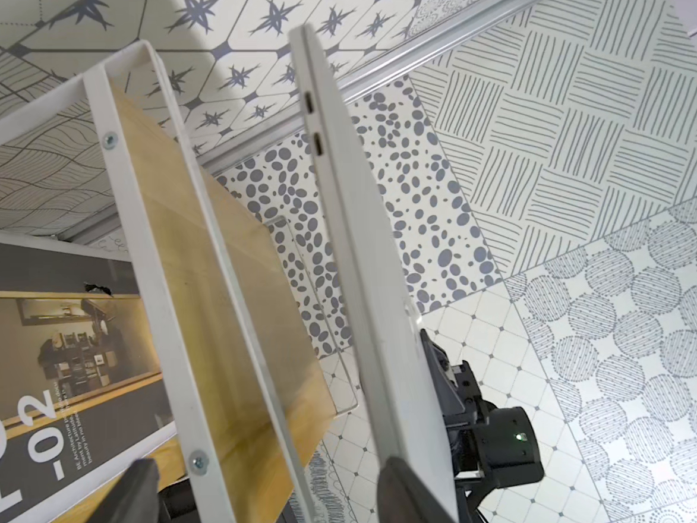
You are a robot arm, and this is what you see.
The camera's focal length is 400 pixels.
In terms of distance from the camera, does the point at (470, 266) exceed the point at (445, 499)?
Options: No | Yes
Yes
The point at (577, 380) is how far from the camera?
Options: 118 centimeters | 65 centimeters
65 centimeters
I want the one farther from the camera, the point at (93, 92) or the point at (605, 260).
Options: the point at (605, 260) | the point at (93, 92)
the point at (605, 260)
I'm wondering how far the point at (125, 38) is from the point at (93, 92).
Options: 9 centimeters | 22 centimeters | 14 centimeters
14 centimeters
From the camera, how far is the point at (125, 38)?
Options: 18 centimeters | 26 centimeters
26 centimeters
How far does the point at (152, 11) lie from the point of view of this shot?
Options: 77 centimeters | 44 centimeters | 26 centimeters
26 centimeters
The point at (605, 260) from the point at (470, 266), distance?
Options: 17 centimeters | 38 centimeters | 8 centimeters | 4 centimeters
17 centimeters
